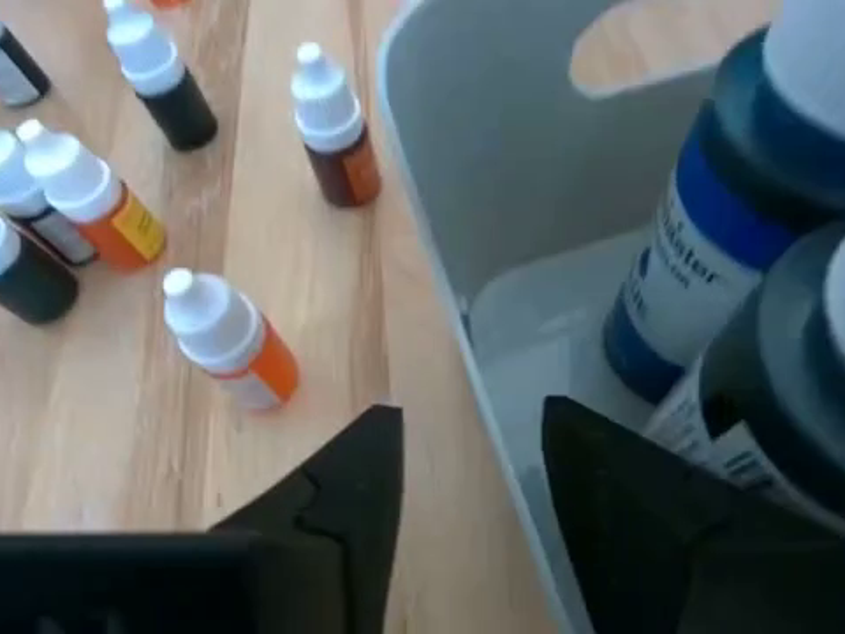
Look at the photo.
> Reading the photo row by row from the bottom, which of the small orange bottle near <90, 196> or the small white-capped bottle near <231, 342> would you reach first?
The small white-capped bottle
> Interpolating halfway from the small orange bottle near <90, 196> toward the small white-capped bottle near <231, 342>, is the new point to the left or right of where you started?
Right
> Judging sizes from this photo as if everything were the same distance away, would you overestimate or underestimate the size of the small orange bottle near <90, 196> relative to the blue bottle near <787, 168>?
Underestimate
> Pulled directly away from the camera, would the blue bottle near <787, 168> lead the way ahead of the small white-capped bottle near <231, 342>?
No
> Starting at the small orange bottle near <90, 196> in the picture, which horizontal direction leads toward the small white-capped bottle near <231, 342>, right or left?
Right
